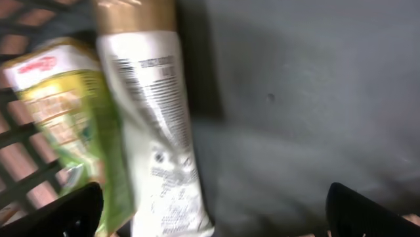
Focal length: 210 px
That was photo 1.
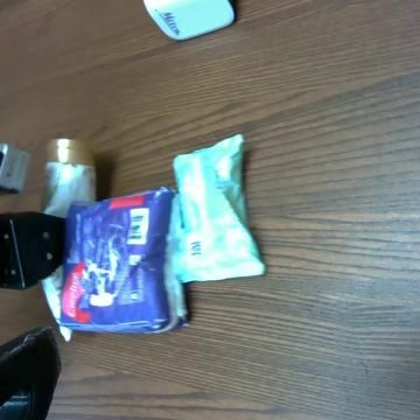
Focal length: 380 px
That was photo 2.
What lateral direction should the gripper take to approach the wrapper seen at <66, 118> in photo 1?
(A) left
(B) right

(A)

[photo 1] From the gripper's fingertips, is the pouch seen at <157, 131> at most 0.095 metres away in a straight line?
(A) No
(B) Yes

(B)

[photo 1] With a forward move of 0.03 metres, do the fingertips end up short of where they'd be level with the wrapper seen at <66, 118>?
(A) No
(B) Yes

(B)

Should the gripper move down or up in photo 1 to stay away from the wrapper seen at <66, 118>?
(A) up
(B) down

(B)

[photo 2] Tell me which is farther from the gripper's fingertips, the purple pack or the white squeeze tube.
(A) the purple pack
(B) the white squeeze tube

(B)

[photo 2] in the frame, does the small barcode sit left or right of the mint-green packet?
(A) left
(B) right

(A)

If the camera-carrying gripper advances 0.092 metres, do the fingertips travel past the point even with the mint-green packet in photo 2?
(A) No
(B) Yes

(A)

